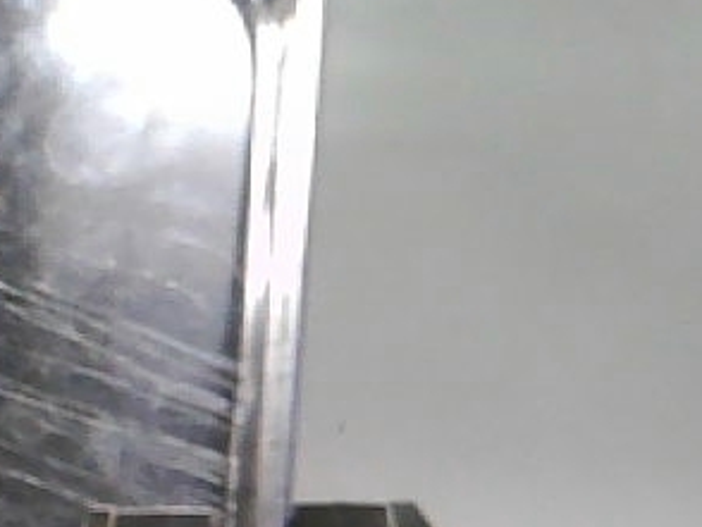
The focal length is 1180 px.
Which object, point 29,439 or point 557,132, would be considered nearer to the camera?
point 29,439

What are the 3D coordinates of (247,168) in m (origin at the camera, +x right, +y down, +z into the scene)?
(-0.019, -0.018, 0.215)

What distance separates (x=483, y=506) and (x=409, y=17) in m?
0.666

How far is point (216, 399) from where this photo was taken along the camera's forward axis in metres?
0.195

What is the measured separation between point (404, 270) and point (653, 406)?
0.283 m

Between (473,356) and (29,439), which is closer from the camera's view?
(29,439)

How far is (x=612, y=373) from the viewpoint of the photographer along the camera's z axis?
47.24 inches

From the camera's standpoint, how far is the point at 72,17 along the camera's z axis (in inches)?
8.85

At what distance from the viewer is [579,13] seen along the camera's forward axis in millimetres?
1481

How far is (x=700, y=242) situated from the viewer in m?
1.273

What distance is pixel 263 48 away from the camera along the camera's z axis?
0.222 metres

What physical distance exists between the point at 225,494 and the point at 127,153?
0.219ft

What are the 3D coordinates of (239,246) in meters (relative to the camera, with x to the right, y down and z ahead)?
(-0.020, -0.003, 0.208)

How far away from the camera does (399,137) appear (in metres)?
1.385

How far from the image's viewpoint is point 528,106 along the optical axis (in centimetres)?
138.0

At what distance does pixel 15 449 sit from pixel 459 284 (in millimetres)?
1079

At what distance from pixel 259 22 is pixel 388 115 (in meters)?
1.186

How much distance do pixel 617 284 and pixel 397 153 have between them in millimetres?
286

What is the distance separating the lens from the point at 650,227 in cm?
128.4

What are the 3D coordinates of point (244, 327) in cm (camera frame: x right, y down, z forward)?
(-1.8, 1.1, 20.0)

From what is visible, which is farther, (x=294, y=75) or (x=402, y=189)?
(x=402, y=189)
